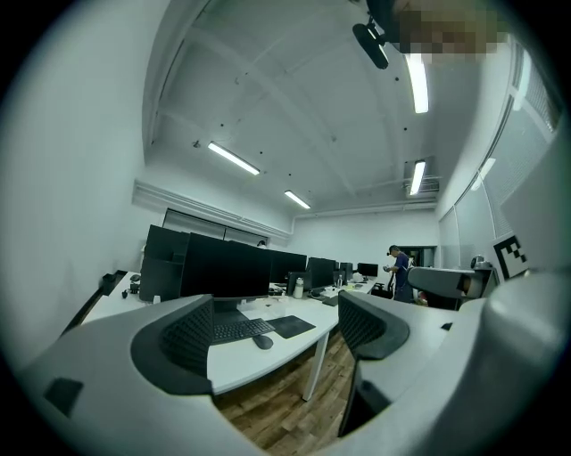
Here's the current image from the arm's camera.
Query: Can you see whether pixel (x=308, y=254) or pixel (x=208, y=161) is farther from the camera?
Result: Pixel (x=308, y=254).
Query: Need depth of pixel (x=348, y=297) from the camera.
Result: 0.07 m.
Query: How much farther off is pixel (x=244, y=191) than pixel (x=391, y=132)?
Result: 2.07 m.
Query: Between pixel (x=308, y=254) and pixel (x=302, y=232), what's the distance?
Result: 0.92 m.
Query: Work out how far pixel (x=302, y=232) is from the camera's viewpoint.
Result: 5.28 m.
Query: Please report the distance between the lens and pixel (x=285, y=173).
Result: 3.60 m.
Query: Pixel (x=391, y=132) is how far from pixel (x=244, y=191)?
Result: 4.02 m.
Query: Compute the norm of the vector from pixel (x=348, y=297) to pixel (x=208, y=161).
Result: 4.08 m.
